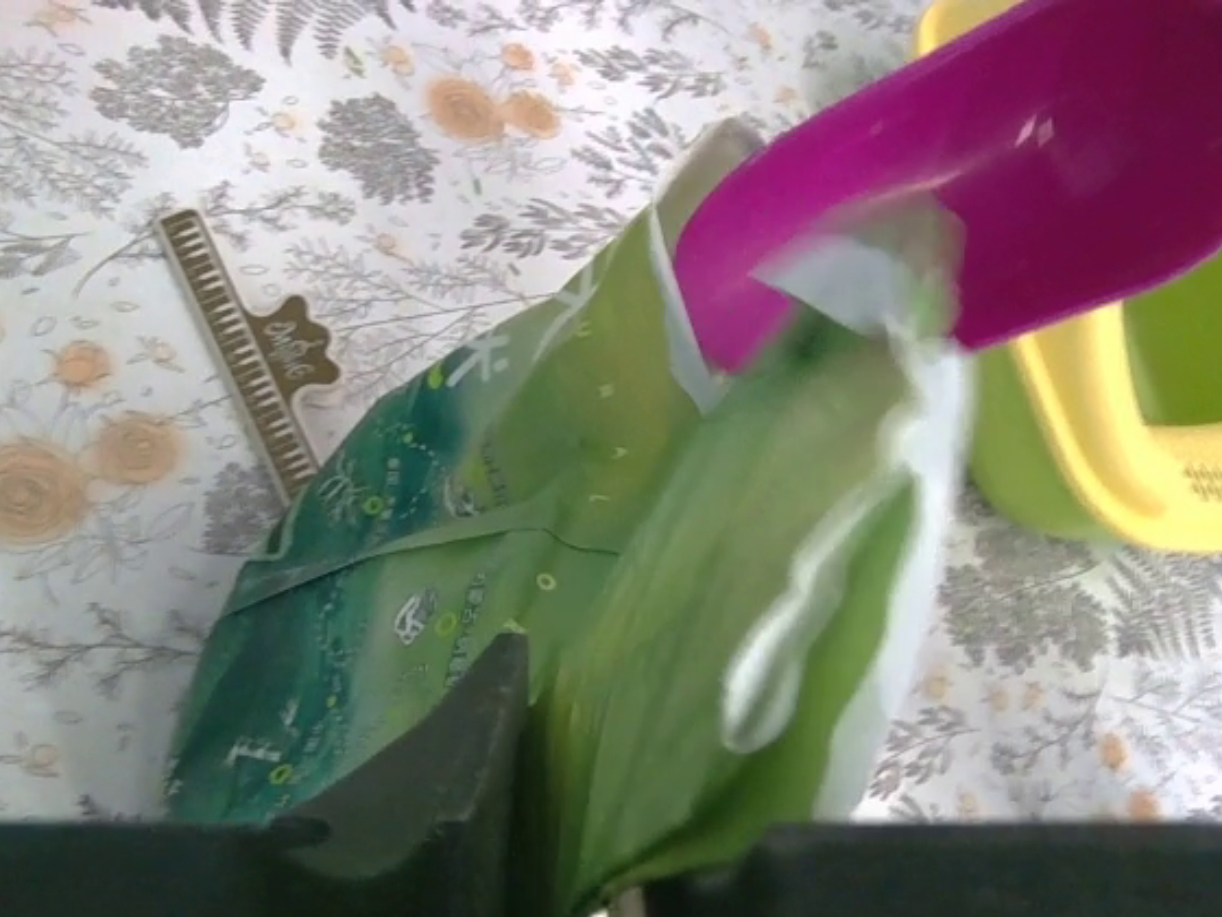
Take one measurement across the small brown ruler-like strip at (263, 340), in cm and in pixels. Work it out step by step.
Physical size ≈ 4.0 cm
Edges: (218, 361), (310, 320)
Apparent size = √((310 - 218)² + (361 - 320)²) = 101 px
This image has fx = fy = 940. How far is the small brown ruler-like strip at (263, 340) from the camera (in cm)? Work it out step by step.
Distance = focal length · physical size / apparent size = 940 · 4.0 / 101 = 37.2 cm
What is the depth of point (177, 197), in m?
0.394
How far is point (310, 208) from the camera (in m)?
0.421
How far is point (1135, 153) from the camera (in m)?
0.163
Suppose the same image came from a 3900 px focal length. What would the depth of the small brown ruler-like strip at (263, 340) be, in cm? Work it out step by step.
Distance = focal length · physical size / apparent size = 3900 · 4.0 / 101 = 154.5 cm
